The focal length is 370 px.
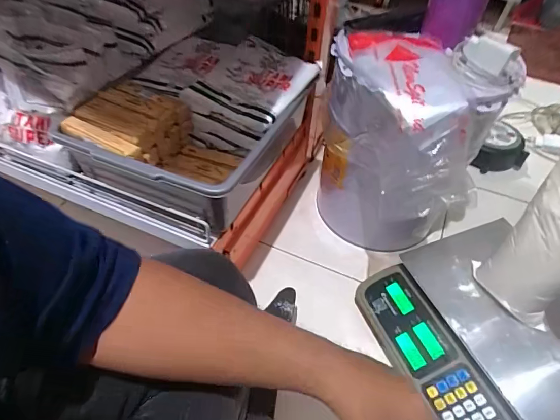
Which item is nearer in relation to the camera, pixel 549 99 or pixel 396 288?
pixel 396 288

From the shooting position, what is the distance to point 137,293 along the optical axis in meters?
0.346

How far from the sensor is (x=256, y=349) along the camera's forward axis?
363 millimetres

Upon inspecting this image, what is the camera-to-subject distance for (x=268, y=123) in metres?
0.579

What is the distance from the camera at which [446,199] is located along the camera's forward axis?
20.47 inches

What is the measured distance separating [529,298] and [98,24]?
81.5 centimetres

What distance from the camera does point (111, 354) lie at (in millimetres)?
345

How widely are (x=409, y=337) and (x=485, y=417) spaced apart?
140 millimetres

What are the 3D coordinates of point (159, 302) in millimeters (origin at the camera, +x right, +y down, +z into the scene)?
(-115, 88, 350)

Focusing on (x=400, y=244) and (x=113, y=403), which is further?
(x=400, y=244)

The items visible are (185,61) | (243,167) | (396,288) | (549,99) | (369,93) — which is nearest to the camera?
(243,167)

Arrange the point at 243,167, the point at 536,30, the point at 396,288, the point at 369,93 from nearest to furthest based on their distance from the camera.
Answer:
the point at 243,167 < the point at 369,93 < the point at 396,288 < the point at 536,30

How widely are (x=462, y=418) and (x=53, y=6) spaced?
95.4cm

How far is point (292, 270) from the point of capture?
2.492 feet

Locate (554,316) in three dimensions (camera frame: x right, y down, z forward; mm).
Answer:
(432, 167, 579)

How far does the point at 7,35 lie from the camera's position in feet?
2.013

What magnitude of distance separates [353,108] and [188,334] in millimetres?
423

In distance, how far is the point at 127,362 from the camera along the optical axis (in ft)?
1.150

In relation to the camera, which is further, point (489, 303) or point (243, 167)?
point (489, 303)

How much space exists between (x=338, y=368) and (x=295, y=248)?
0.438m

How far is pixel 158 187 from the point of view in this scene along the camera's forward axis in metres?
0.563

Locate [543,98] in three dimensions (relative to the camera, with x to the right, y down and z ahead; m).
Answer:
(0.938, -0.399, 1.313)

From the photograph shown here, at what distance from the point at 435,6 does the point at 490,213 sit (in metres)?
0.485
